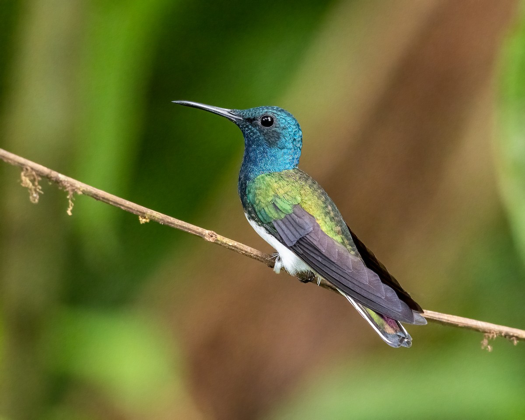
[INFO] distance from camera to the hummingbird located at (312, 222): 26.9 cm
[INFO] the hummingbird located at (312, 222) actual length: 10.3 cm
